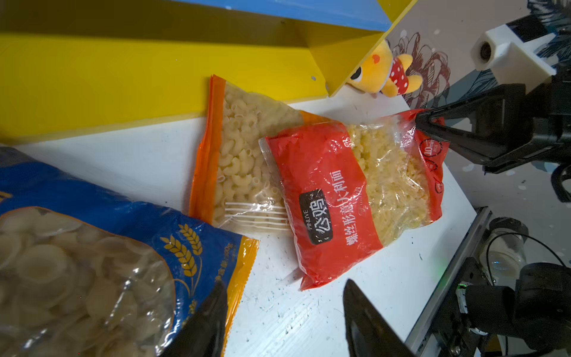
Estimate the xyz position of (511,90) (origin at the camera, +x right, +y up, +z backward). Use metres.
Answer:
(0.220, 0.076, -0.193)

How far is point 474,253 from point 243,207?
502 millimetres

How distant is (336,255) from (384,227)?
0.208 feet

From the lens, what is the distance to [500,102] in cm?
19.7

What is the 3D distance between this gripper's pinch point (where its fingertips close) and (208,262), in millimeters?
107

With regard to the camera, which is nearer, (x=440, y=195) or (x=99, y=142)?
(x=99, y=142)

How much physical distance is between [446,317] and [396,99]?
0.447m

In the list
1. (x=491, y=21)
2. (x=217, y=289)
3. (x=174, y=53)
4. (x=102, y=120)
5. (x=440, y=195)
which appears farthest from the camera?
(x=491, y=21)

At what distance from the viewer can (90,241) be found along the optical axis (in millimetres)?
140

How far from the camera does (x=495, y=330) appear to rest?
29.1cm

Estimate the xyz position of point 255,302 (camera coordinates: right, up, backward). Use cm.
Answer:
(-3.0, -12.5, -20.9)

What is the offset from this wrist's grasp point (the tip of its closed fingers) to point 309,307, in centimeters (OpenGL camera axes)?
(3.0, -9.3, -13.8)

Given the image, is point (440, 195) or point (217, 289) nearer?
point (217, 289)

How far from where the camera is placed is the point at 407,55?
481 mm

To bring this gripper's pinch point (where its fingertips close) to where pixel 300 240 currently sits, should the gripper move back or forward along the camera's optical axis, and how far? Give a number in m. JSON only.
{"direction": "forward", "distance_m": 0.111}

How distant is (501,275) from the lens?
0.394 metres

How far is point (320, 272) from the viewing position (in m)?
0.201

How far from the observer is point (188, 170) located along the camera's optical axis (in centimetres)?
22.8

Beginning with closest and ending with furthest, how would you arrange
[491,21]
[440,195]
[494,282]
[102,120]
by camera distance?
1. [102,120]
2. [440,195]
3. [494,282]
4. [491,21]

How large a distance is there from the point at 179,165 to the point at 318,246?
171 millimetres

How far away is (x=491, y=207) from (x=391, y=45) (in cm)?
50.1

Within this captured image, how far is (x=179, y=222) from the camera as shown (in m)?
0.179

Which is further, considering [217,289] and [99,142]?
[99,142]

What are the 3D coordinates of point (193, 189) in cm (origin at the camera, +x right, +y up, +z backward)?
(-9.3, -1.4, -20.5)

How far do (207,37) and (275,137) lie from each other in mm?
198

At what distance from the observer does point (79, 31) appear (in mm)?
219

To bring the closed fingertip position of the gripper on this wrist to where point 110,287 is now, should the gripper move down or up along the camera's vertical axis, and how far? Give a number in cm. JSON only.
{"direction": "down", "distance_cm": 2.3}
